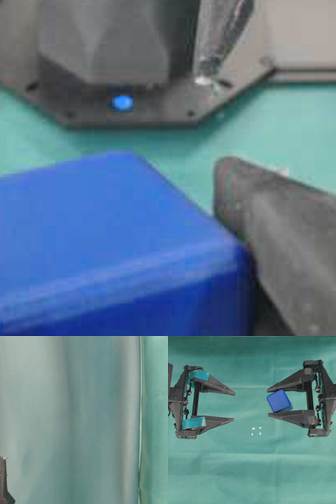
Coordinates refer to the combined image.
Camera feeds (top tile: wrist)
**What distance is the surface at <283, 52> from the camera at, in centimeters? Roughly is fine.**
73cm

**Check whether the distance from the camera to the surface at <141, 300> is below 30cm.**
Yes

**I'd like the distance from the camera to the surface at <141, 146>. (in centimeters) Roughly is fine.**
66cm

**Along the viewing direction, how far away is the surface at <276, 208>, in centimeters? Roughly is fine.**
12cm

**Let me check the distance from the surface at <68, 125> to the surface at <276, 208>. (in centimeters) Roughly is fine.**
54cm

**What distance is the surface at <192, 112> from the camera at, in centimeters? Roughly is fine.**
66cm

